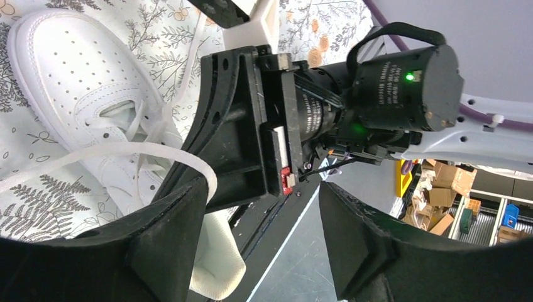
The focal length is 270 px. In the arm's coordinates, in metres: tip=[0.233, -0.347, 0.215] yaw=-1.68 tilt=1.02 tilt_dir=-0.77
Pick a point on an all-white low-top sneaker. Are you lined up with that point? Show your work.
All-white low-top sneaker: at (100, 108)
Going straight down, the gripper lands at: (217, 175)
Error right in the picture ≈ -0.045 m
Error up in the picture ≈ 0.044 m
Picture right, in the arm's axes = (cos(yaw), sin(yaw)) = (cos(-1.68), sin(-1.68)) = (-0.109, -0.994)
Picture up, in the arm's axes = (-sin(yaw), cos(yaw)) = (0.994, -0.109)
Move = error right · picture right + error up · picture up = -0.045 · (-0.109, -0.994) + 0.044 · (0.994, -0.109) = (0.049, 0.040) m
Target = tip + move = (0.233, -0.347) + (0.049, 0.040) = (0.282, -0.307) m
Length of the move = √(0.049² + 0.040²) = 0.063 m
Lined up (within 0.02 m)? 0.063 ≥ 0.02, so no
